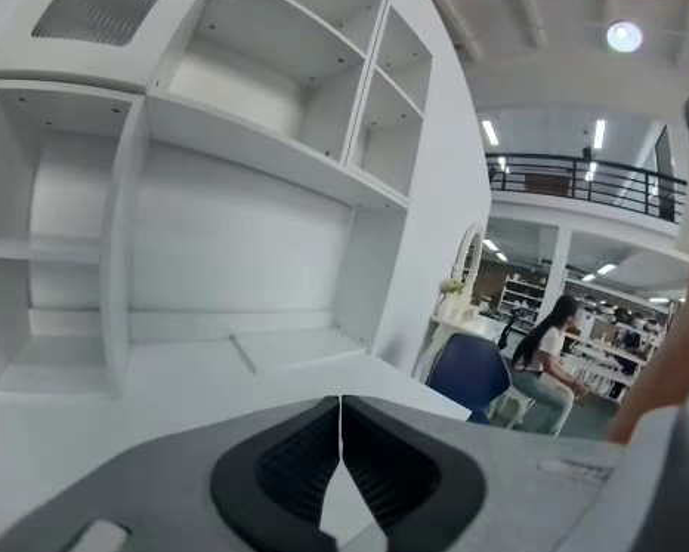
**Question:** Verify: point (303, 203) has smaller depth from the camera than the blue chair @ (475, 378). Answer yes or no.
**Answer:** yes

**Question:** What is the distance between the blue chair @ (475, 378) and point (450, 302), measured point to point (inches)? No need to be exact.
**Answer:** 29 in

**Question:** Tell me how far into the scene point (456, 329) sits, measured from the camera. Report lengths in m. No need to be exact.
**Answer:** 1.52 m

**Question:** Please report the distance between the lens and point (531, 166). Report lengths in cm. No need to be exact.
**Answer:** 328 cm

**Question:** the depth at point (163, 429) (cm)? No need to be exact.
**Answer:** 25 cm

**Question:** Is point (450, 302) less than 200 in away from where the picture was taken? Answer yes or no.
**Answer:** yes

